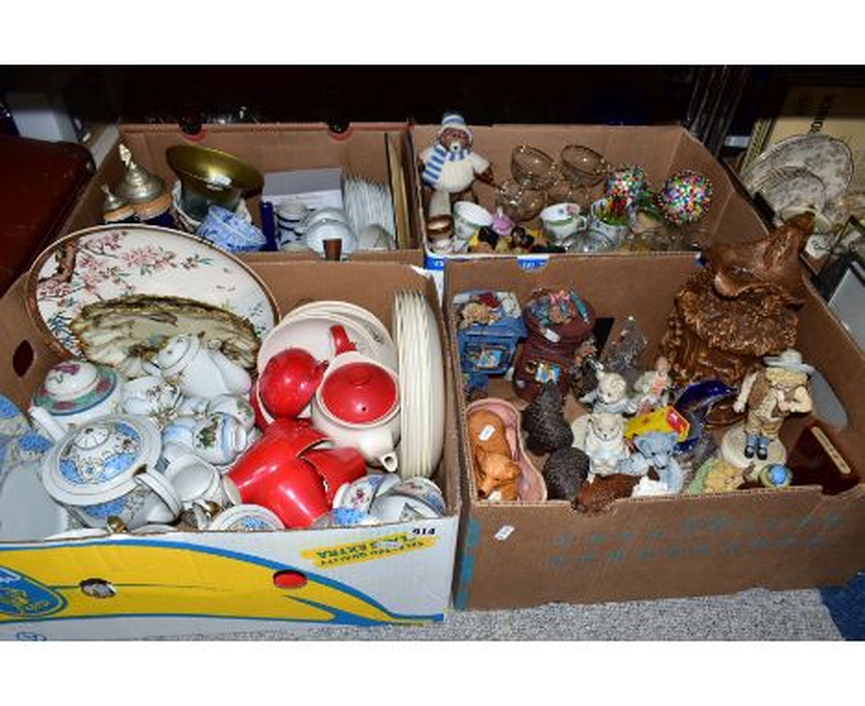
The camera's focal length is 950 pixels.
- Less than 90in between the lens and the small ceramic pot @ (111, 474)? Answer yes or no.
- yes
- Less than 88in between the lens and the decorative ceramic plate @ (139, 276)? Answer yes or no.
- yes
- Less than 80in between the lens and the cardboard box @ (268, 158)? Answer yes or no.
- yes
